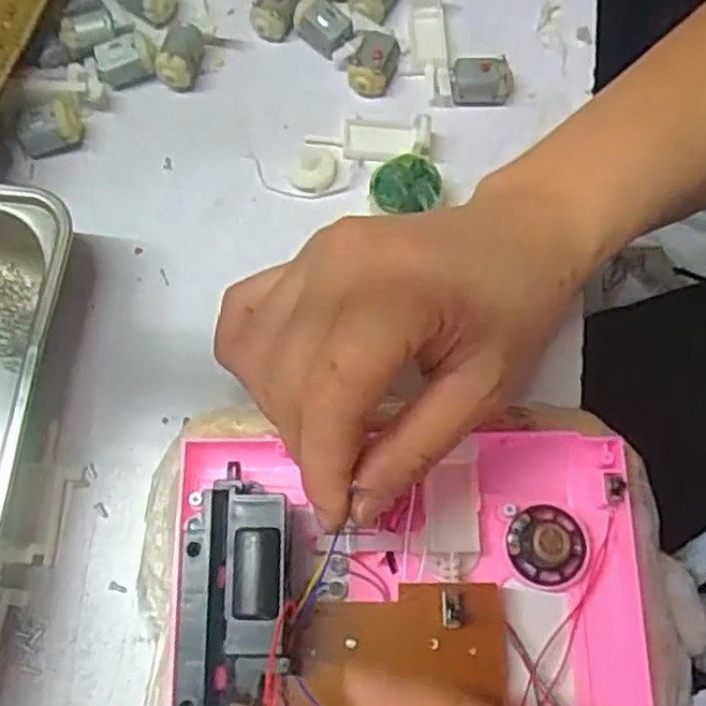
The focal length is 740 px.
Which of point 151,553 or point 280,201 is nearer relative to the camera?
point 151,553

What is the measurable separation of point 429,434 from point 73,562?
16.8cm

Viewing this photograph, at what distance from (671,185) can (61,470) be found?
0.855 feet

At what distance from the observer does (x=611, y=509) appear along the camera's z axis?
27.2 centimetres

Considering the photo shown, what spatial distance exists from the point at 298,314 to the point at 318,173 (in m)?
0.152

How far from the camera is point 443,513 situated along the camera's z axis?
26.8 centimetres

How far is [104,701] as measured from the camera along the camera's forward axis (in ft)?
0.928

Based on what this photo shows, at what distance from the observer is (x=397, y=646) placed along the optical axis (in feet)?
0.835

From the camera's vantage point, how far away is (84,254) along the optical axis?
1.122 feet

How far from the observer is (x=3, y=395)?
31.5cm

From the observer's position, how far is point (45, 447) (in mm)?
307

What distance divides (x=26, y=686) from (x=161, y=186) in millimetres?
224

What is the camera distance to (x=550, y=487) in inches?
11.04

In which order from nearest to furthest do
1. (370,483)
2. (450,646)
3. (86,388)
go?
(370,483)
(450,646)
(86,388)

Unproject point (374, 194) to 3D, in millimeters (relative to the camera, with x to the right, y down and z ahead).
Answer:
(10, -72, 340)

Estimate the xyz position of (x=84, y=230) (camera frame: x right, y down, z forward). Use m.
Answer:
(-0.125, -0.057, 0.344)

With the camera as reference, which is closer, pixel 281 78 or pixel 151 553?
pixel 151 553

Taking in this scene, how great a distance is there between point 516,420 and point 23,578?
206 mm

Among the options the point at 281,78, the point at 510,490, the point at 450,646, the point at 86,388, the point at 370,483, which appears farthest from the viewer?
the point at 281,78

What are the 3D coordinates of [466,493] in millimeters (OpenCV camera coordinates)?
(41, 51, 272)

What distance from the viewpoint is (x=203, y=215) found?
0.349m

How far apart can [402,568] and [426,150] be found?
0.189 metres

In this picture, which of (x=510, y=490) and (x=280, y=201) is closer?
(x=510, y=490)
